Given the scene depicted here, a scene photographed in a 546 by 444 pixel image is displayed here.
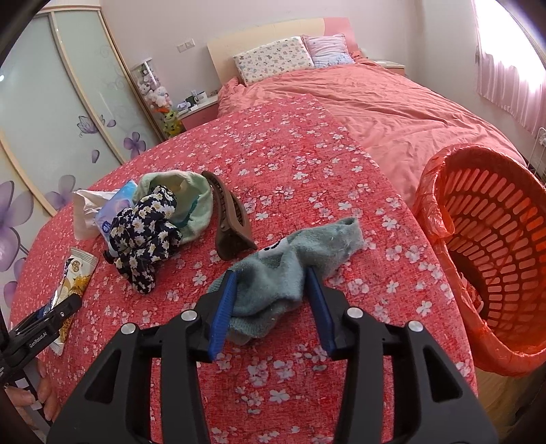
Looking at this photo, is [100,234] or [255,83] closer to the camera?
[100,234]

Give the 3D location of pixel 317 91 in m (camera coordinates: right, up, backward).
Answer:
(0.270, 0.798, -1.082)

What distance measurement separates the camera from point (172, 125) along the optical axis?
5.954 ft

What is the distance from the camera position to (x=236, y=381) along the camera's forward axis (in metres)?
0.095

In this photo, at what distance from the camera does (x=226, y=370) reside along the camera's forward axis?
0.330 feet

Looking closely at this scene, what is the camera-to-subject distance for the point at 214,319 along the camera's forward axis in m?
0.076

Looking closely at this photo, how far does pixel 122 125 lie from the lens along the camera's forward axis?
136.4 cm

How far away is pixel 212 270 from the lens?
0.492ft

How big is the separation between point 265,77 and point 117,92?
4.631 feet

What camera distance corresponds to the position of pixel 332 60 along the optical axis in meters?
1.478

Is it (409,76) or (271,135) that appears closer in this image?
(271,135)

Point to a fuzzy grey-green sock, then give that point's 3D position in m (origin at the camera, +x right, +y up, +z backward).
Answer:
[290,266], at (0.010, -0.024, -0.111)

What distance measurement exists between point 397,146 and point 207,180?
0.630 meters

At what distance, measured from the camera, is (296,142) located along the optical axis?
234 millimetres

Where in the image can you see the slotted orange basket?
(495, 239)

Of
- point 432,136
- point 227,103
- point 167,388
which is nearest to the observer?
point 167,388

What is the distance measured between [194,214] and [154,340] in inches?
4.85

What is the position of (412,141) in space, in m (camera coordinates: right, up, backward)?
(0.469, 0.274, -0.556)

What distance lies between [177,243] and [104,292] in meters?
0.116
